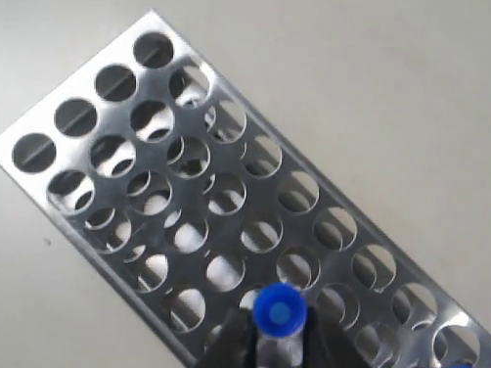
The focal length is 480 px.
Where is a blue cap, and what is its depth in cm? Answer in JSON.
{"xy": [279, 303], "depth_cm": 10.0}
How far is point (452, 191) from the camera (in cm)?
33.7
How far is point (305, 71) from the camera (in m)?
0.350
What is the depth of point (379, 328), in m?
0.231
